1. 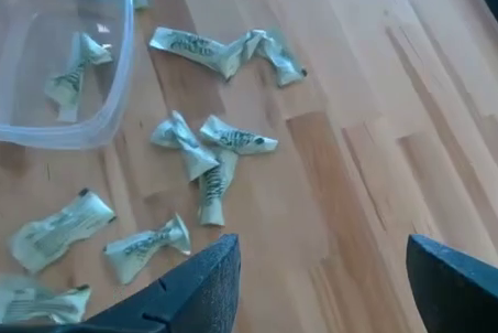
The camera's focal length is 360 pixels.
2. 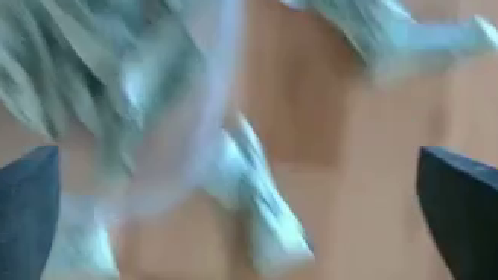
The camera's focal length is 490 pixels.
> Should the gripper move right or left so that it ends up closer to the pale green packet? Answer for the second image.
right
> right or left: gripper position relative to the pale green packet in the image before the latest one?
right
